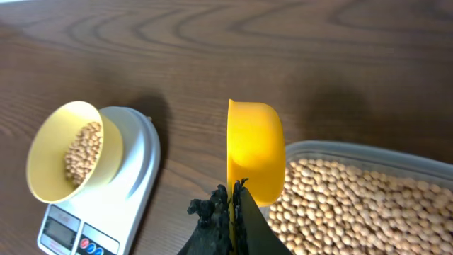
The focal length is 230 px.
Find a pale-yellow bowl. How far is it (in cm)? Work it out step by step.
Location: (52, 188)
Edge pixels: (27, 166), (119, 131)
Apparent span = √((119 - 27)² + (166 - 131)²) = 98 px
Actual span ≈ 11.9 cm
Distance from the camera = focal length × actual span / apparent span = 230 × 11.9 / 98 = 27.9 cm
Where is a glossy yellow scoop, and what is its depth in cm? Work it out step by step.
Location: (255, 142)
Edge pixels: (227, 152), (284, 152)
Apparent span = 284 - 227 = 57 px
Actual span ≈ 3.2 cm
Distance from the camera = focal length × actual span / apparent span = 230 × 3.2 / 57 = 12.9 cm
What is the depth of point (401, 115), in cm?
23.2
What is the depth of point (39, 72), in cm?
48.6
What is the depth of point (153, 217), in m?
0.291
